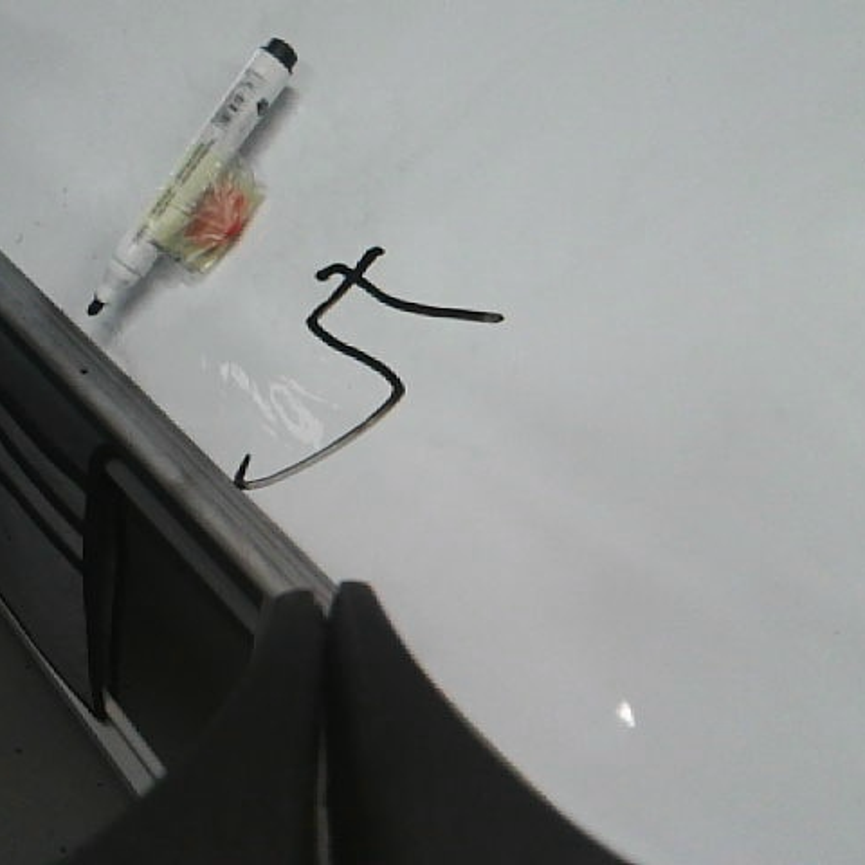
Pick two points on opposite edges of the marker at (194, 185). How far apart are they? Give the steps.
Physical size: about 12.5 cm
Edge pixels: (112, 300), (292, 49)
Size in pixels = sqrt((292 - 112)^2 + (300 - 49)^2) = 309 px
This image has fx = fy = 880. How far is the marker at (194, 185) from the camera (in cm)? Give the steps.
Distance from the camera = focal length * physical size / size in pixels = 880 * 12.5 / 309 = 35.6 cm
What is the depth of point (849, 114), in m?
0.270
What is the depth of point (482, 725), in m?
0.273
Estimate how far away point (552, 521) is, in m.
0.278
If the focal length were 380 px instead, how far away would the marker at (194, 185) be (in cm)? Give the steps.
Distance from the camera = focal length * physical size / size in pixels = 380 * 12.5 / 309 = 15.4 cm
